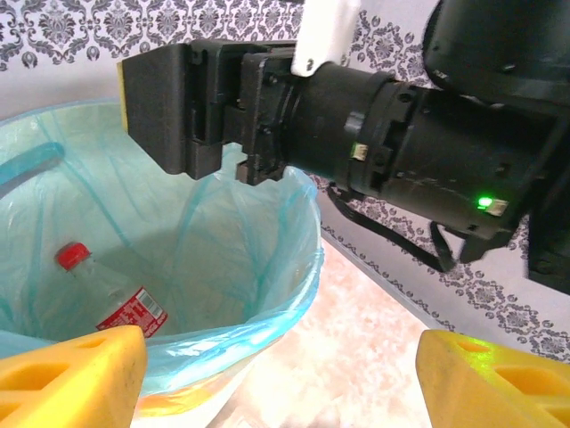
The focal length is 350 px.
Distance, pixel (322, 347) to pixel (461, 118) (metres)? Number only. 0.46
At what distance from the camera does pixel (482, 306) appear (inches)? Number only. 24
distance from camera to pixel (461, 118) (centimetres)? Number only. 14
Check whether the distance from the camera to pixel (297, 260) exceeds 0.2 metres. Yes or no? yes
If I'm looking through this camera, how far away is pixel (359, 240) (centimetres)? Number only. 73
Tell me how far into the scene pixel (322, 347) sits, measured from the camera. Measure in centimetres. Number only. 54
